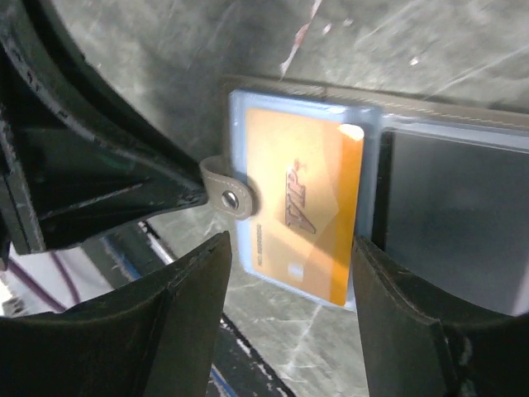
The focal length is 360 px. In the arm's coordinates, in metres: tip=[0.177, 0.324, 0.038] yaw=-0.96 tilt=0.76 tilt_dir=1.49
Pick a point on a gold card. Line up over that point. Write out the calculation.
Gold card: pixel (302, 149)
Where the gripper would land: (309, 228)
Error right in the image ≈ -0.004 m
Error up in the image ≈ 0.036 m
Image right, in the arm's axes = (cos(yaw), sin(yaw)) = (cos(-0.96), sin(-0.96)) = (0.574, -0.819)
Image up, in the arm's axes = (-sin(yaw), cos(yaw)) = (0.819, 0.574)
Move = error right * image right + error up * image up = -0.004 * (0.574, -0.819) + 0.036 * (0.819, 0.574) = (0.027, 0.024) m
New position = tip + move = (0.177, 0.324) + (0.027, 0.024) = (0.204, 0.348) m
Distance to move = sqrt(0.027^2 + 0.024^2) = 0.036 m
Lined up before the move (within 0.02 m)? 0.036 >= 0.02, so no
